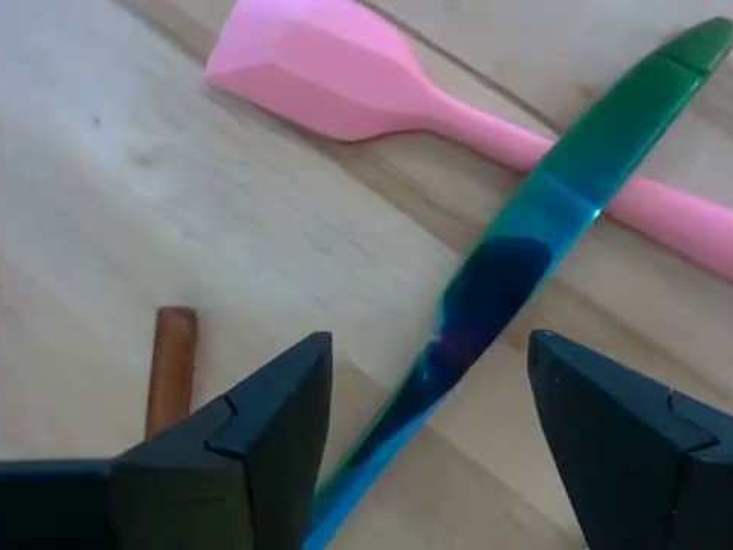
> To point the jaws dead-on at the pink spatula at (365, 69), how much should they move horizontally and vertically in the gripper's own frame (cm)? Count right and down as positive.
-1.9, -6.0
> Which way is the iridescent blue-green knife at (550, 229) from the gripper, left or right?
right
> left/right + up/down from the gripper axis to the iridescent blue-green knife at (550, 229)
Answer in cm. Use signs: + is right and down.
3.0, -2.0
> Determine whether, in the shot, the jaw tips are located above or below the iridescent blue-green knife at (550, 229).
below
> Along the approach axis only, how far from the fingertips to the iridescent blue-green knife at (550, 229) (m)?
0.029
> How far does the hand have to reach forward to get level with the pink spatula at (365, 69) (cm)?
5.9
